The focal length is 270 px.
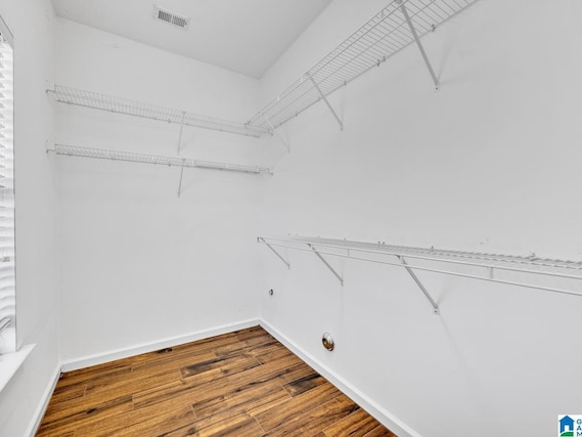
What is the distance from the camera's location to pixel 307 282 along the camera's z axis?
2.13 m

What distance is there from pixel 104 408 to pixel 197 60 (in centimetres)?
275

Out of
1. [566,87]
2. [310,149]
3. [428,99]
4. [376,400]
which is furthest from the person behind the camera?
[310,149]

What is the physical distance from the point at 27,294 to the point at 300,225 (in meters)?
1.67

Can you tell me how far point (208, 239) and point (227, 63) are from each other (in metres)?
1.67

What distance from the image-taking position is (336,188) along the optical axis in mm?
1815

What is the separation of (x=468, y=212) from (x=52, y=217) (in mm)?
2473

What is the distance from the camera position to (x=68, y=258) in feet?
6.51

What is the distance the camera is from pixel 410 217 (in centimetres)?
135

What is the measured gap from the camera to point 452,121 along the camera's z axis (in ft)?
3.88

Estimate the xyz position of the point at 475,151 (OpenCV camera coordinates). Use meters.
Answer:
(0.75, -0.27, 1.11)

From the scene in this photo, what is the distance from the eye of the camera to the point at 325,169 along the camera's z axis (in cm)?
191

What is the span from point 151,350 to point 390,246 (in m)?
2.13

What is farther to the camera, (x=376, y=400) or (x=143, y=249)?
(x=143, y=249)

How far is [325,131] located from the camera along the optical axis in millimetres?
1912

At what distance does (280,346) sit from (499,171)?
6.79ft

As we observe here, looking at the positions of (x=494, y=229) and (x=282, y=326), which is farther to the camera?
(x=282, y=326)

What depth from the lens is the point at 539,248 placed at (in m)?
0.94

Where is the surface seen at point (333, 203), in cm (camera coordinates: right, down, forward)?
(29, -11, 183)

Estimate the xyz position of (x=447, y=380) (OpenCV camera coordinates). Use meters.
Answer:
(0.70, 0.72, 1.21)

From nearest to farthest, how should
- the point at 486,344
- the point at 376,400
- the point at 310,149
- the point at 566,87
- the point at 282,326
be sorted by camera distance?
the point at 566,87, the point at 486,344, the point at 376,400, the point at 310,149, the point at 282,326

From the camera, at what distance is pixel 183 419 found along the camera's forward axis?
1.53m
